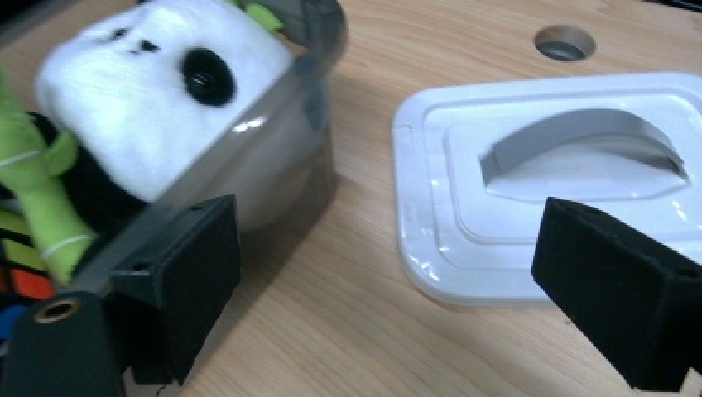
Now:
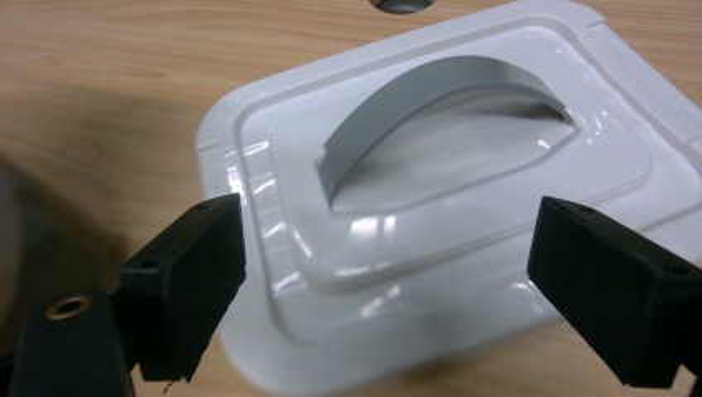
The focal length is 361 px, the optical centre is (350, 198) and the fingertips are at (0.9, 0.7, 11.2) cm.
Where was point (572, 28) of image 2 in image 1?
out of view
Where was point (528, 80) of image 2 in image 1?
[660, 137]
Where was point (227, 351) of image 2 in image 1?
[405, 254]
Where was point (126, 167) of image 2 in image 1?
[337, 125]
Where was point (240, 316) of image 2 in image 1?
[418, 240]
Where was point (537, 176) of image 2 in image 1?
[639, 207]
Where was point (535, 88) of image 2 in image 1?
[664, 144]
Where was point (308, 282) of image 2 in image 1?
[462, 232]
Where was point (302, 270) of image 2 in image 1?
[459, 223]
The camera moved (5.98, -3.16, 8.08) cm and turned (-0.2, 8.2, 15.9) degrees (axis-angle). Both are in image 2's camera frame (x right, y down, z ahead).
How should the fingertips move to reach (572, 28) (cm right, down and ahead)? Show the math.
Match in image 1: out of view, so can't triangulate
Estimated depth ~ 21.2 cm
Right of the camera ~ 13.2 cm
Down from the camera ~ -10.1 cm
From the fingertips = (right, down, depth) - fingertips = (13.2, -10.1, 21.2) - (0.9, 0.7, 11.2) = (12.3, -10.8, 10.0) cm
Between the fingers? no
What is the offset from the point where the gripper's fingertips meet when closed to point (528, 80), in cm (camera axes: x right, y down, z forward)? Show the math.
Match in image 1: (660, 137)
Lens distortion: small, but the parallax is too slight for a reliable depth
Estimated depth ~ 16.5 cm
Right of the camera = (x - centre x) * depth / focal length = (528 - 350) * 16.5 / 361 = 8.1 cm
Down from the camera = (y - centre y) * depth / focal length = (80 - 198) * 16.5 / 361 = -5.4 cm
From the fingertips = (right, down, depth) - fingertips = (8.1, -5.4, 16.5) - (0.9, 0.7, 11.2) = (7.2, -6.1, 5.3) cm
Between the fingers? no
